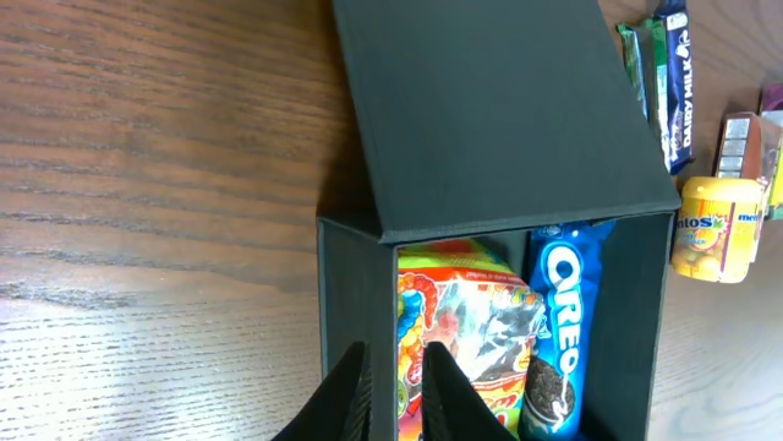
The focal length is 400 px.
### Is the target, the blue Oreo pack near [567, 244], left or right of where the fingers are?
right

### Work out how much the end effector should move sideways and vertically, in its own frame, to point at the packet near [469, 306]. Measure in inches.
1.7 right / 2.8 down

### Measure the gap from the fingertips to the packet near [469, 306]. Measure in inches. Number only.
5.5

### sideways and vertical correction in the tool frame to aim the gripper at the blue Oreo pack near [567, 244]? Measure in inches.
4.5 right / 2.3 down

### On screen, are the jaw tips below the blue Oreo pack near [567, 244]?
yes

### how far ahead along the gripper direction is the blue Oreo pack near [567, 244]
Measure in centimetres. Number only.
15.9

